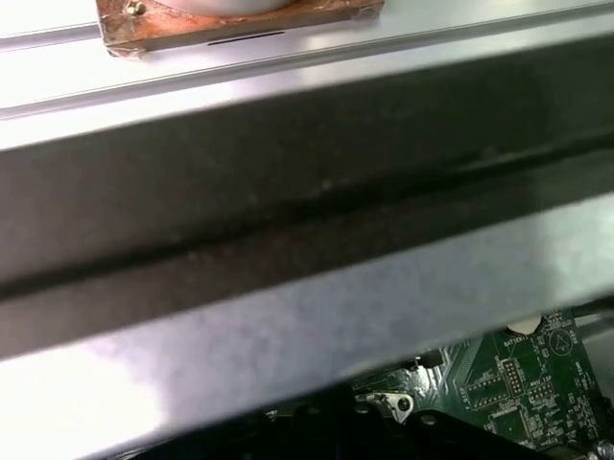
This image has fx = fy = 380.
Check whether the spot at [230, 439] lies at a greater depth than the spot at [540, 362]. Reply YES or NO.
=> NO
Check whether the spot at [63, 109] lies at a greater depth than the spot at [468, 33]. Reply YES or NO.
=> NO
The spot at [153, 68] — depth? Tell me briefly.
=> 8.0 inches.
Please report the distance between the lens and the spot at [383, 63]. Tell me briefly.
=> About 8.7 inches.
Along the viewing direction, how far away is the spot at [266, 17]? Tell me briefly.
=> Somewhere near 8.2 inches.
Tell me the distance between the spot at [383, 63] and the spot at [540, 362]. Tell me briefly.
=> approx 7.1 inches
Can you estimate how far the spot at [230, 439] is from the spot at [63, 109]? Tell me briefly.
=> ~7.3 inches
